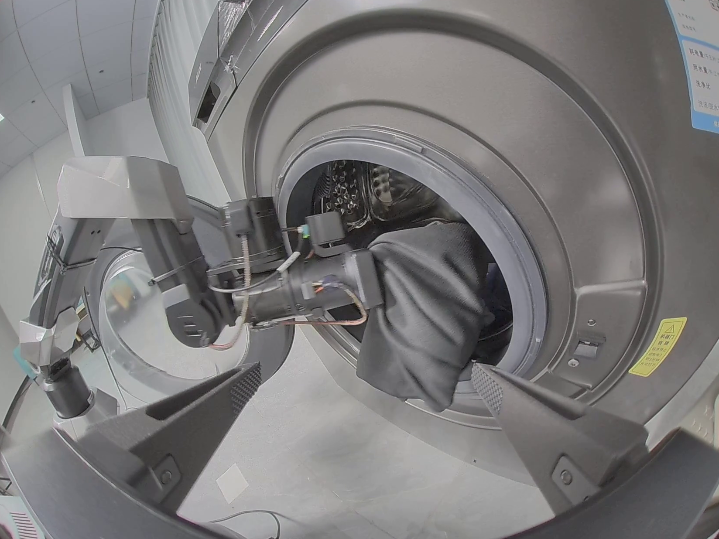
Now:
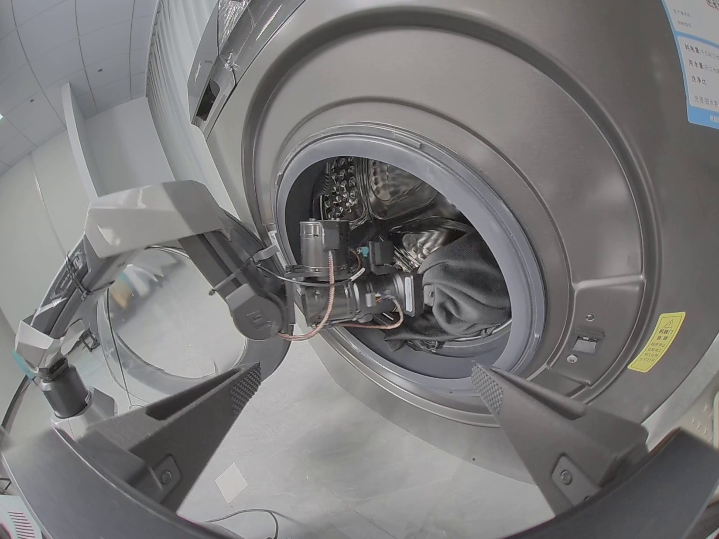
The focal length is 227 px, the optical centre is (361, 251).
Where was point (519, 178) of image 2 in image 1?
[521, 182]
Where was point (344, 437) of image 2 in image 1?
[345, 438]
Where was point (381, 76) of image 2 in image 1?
[382, 80]
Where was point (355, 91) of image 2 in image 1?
[356, 94]
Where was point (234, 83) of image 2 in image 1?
[235, 86]
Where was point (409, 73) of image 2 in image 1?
[410, 76]
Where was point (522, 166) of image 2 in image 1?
[524, 171]
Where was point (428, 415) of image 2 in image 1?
[429, 417]
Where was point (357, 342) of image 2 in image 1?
[357, 342]
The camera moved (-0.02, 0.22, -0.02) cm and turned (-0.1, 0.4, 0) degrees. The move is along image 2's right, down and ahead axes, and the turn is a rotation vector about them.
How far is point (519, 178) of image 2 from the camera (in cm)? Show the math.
In image 1: (521, 182)
Lens distortion: too large to triangulate
Depth ≈ 10.1 cm
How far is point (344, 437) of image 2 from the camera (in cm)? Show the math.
In image 1: (345, 438)
Lens distortion: too large to triangulate
Depth ≈ 48.9 cm
